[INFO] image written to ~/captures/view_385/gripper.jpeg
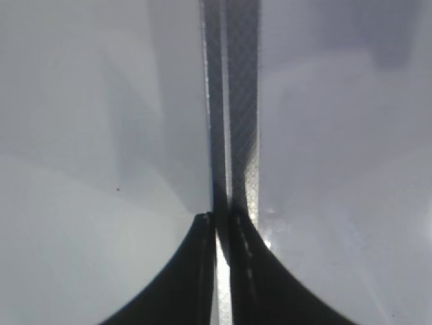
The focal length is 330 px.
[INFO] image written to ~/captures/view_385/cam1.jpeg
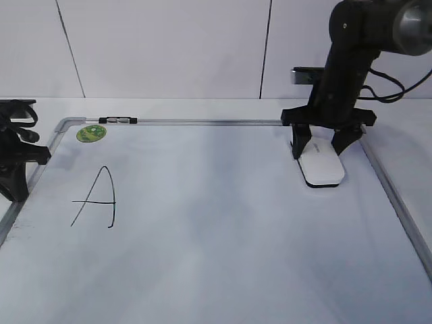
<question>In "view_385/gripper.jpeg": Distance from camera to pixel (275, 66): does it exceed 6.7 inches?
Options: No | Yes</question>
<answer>No</answer>
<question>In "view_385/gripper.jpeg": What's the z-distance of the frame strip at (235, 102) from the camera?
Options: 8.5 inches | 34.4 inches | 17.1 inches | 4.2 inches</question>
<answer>4.2 inches</answer>
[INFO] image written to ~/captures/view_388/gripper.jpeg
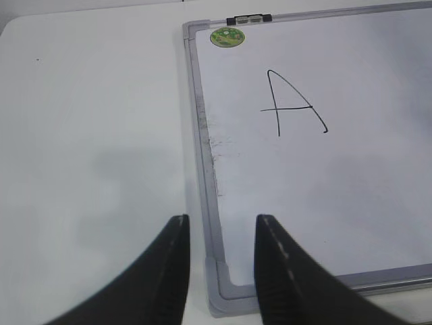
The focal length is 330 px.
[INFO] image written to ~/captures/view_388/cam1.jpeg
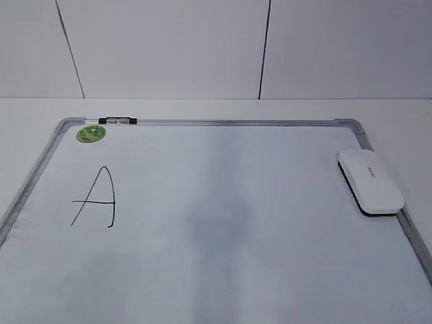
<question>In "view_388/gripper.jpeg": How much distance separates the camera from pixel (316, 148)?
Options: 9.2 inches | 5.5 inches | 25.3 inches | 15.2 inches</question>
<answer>15.2 inches</answer>
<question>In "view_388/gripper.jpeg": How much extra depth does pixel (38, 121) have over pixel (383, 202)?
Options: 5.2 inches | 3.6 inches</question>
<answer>3.6 inches</answer>
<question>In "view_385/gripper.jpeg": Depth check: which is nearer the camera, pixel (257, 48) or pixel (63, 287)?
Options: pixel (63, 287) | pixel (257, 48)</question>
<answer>pixel (257, 48)</answer>
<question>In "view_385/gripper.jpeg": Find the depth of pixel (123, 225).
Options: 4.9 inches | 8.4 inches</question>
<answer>4.9 inches</answer>
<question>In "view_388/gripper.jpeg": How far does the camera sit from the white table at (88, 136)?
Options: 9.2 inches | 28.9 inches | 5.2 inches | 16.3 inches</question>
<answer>16.3 inches</answer>
